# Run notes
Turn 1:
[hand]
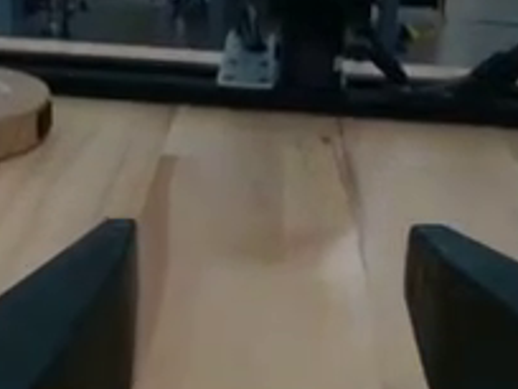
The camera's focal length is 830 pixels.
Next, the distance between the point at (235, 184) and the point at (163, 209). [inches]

~2.6 inches.

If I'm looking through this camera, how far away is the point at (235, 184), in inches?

~23.1 inches.

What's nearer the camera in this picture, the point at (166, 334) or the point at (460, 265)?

The point at (460, 265).

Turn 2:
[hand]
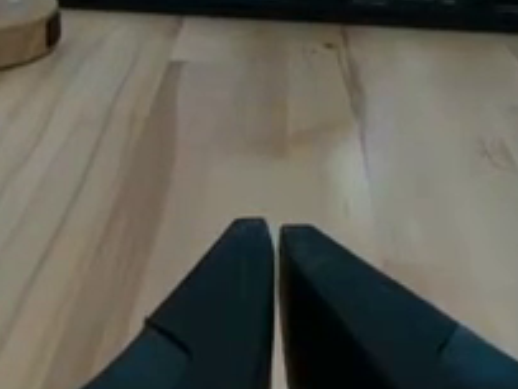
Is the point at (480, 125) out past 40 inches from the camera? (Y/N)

N.

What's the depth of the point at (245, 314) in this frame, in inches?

~3.1 inches.

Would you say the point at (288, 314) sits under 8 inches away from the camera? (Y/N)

Y.

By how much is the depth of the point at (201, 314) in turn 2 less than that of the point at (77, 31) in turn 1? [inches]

132.5 inches.

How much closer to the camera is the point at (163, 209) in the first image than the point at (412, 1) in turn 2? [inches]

7.4 inches.

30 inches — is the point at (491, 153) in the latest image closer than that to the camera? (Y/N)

Y.

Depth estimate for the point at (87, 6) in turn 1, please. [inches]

~145.0 inches.

